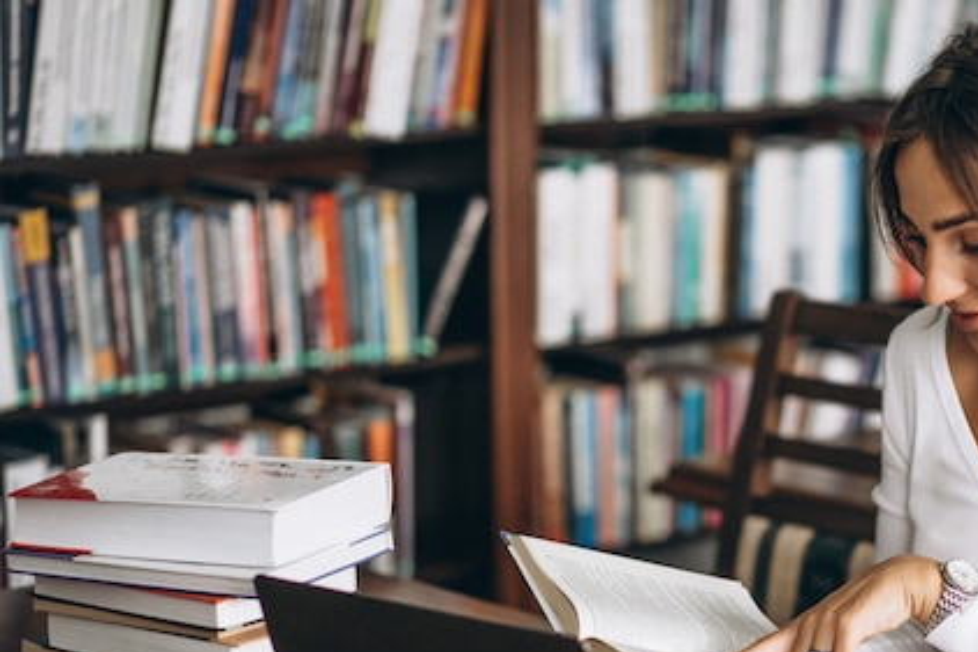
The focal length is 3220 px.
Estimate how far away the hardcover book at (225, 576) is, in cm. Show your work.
Edges: (12, 568), (391, 549)
True size: about 34.0 cm
Size in pixels = sqrt((391 - 12)^2 + (568 - 549)^2) = 379 px
Distance from the camera = focal length * true size / size in pixels = 3220 * 34.0 / 379 = 288.9 cm
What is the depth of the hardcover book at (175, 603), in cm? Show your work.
Edges: (36, 595), (356, 587)
True size: about 28.5 cm
Size in pixels = sqrt((356 - 36)^2 + (595 - 587)^2) = 320 px
Distance from the camera = focal length * true size / size in pixels = 3220 * 28.5 / 320 = 286.8 cm
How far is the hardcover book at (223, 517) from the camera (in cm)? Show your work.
Edges: (9, 500), (391, 517)
True size: about 34.5 cm
Size in pixels = sqrt((391 - 9)^2 + (517 - 500)^2) = 382 px
Distance from the camera = focal length * true size / size in pixels = 3220 * 34.5 / 382 = 290.8 cm
